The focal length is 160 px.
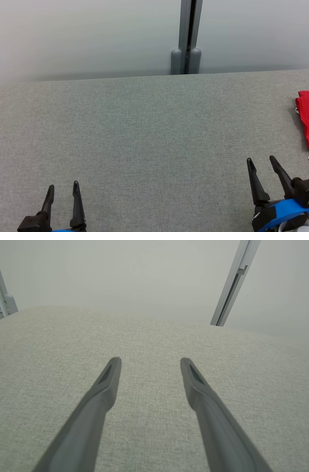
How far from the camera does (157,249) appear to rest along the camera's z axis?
58.4 cm

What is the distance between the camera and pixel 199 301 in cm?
68.8

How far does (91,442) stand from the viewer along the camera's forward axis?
6.5 centimetres

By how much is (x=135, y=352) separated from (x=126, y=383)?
71mm

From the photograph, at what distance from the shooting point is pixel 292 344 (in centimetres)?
37.6

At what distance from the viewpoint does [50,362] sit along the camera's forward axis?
0.228 m

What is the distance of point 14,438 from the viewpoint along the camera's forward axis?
0.483ft

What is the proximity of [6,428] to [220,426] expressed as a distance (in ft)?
0.659

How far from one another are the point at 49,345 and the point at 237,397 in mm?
302

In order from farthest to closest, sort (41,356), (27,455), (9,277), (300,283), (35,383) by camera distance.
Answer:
(9,277)
(300,283)
(41,356)
(35,383)
(27,455)

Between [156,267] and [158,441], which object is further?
[156,267]

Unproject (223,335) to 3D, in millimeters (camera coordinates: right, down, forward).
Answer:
(166, -49, 372)

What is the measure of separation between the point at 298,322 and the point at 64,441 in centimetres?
95.6

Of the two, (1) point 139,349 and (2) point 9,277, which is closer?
(1) point 139,349

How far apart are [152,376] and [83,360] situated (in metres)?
0.107

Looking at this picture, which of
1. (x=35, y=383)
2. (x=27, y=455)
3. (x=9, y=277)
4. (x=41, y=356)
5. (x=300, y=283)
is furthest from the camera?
(x=9, y=277)

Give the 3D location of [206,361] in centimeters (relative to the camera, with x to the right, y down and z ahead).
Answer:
(9.0, 0.8, 27.0)

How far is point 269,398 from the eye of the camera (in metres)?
0.219

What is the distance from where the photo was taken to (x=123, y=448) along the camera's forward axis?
15.1cm

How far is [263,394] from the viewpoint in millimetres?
224

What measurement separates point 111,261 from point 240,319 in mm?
628

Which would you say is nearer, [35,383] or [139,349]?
[35,383]

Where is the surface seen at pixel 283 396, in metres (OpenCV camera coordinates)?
(0.189, 0.060, 0.224)
